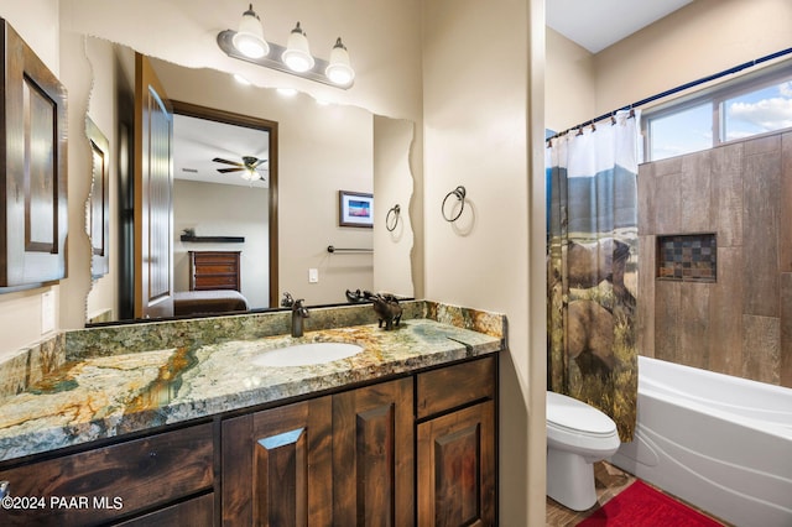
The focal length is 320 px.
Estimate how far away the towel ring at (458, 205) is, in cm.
155.5
